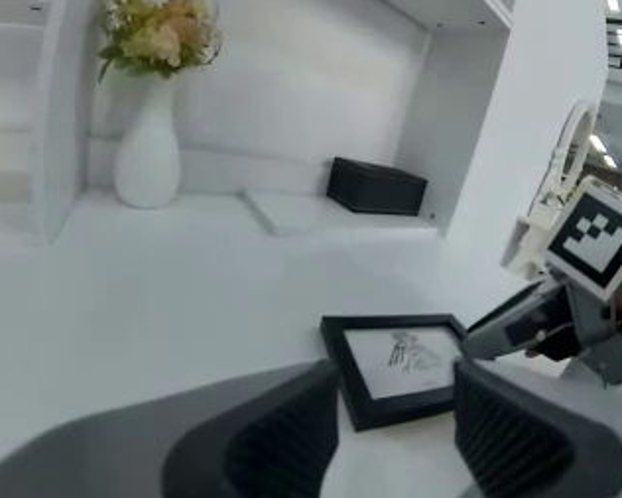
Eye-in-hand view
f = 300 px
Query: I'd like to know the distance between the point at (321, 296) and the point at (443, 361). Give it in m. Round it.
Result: 0.15
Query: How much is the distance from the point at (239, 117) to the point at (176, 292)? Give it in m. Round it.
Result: 0.38
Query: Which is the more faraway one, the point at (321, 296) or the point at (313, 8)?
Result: point at (313, 8)
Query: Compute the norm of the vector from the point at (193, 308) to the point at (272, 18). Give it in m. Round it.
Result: 0.52
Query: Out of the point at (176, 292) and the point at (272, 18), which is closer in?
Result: point at (176, 292)
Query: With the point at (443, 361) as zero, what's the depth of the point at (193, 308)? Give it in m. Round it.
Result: 0.04
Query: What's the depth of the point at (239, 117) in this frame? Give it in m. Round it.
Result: 0.55
